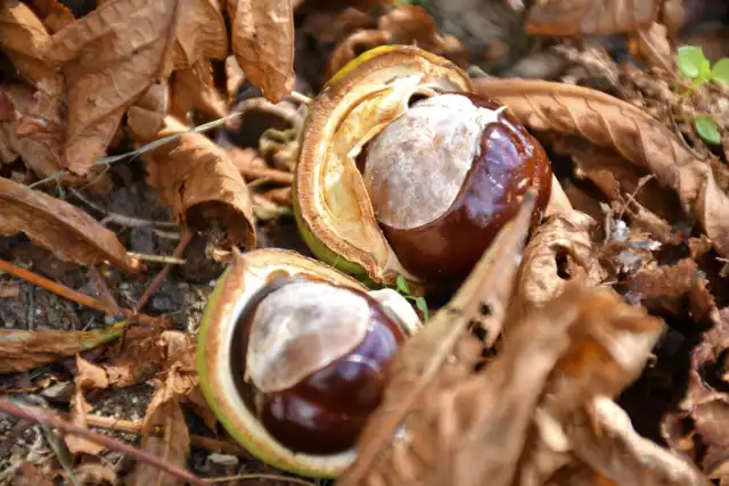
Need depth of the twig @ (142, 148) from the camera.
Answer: Estimated at 0.223 meters.
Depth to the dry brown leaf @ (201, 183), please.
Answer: Maybe 0.218 meters.
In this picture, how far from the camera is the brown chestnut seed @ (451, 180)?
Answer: The camera is 0.204 meters from the brown chestnut seed @ (451, 180).
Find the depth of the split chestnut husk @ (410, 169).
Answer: I'd say 0.206 meters.
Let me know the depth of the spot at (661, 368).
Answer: Depth: 0.204 meters.
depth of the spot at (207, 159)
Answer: 0.222 meters from the camera.
